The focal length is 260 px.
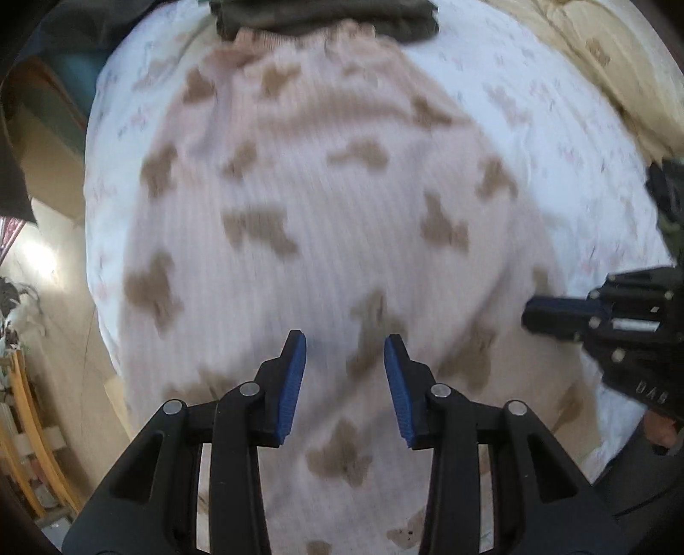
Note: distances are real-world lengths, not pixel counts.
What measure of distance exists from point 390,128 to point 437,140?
0.129 ft

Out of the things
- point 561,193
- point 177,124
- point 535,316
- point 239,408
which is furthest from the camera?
point 561,193

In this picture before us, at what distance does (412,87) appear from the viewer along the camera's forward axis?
0.635 ft

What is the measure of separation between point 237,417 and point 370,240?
11.8cm

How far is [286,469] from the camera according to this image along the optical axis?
120 millimetres

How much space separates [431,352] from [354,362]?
4.6 cm

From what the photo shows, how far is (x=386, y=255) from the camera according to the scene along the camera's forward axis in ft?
0.501

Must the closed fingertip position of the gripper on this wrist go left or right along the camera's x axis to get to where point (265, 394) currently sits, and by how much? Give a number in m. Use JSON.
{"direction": "left", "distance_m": 0.025}

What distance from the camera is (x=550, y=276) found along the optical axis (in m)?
0.164

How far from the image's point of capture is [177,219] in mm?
147

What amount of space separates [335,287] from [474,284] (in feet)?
0.289

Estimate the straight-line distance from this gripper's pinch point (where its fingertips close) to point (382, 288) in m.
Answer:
0.039

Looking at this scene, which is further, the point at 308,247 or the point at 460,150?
the point at 460,150

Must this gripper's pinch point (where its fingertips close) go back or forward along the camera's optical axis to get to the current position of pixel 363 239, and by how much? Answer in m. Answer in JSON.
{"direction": "forward", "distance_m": 0.023}

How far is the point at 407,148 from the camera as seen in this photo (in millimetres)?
175

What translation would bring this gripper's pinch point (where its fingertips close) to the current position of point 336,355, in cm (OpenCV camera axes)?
(-0.4, 0.9, 0.7)

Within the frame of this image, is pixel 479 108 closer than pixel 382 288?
No

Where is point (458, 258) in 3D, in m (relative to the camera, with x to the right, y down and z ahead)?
(0.074, -0.011, 0.158)

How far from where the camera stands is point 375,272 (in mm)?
149

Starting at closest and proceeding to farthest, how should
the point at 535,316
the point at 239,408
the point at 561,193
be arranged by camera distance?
the point at 239,408 < the point at 535,316 < the point at 561,193

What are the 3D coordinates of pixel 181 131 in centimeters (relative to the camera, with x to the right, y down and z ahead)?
(-13.7, -12.1, 16.6)

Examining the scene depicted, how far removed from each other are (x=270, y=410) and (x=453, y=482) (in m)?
0.055

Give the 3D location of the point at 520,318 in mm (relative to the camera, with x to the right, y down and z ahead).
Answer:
(124, 31, 153)

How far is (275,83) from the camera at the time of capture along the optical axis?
18.4 centimetres

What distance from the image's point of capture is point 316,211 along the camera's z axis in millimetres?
155

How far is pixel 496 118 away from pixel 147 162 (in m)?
0.343

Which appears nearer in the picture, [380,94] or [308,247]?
[308,247]
